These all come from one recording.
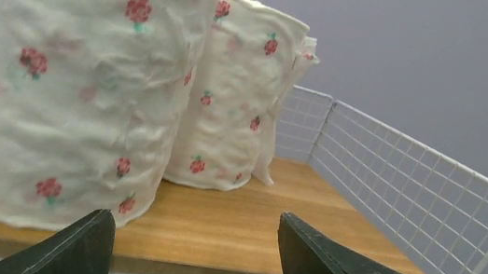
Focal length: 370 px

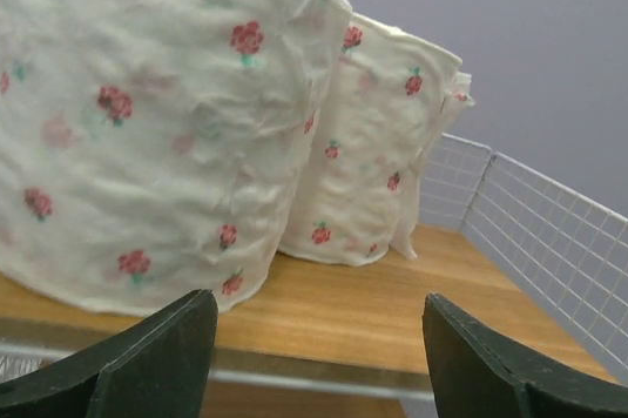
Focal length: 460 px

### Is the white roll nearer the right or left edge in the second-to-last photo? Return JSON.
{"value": "left"}

